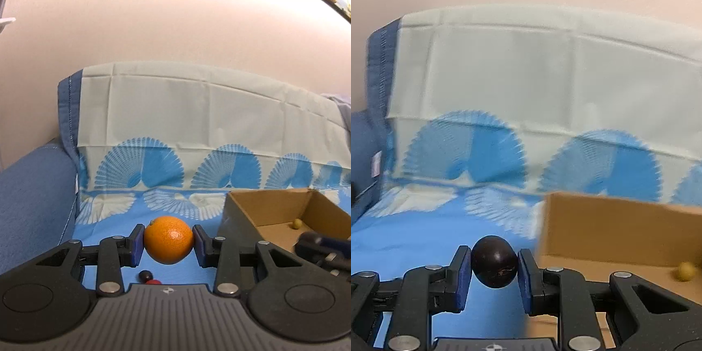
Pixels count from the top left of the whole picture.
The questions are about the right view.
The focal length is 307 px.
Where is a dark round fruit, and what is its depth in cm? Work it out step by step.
Pixel: (493, 268)
Edge pixels: (479, 239), (509, 284)
Size in pixels = √((509 − 479)² + (284 − 239)²) = 54 px
Real size ≈ 2.5 cm
Depth = focal length × real size / size in pixels = 307 × 2.5 / 54 = 14.2 cm
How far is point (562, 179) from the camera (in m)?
0.627
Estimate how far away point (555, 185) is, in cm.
63.2
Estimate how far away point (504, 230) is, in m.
0.529
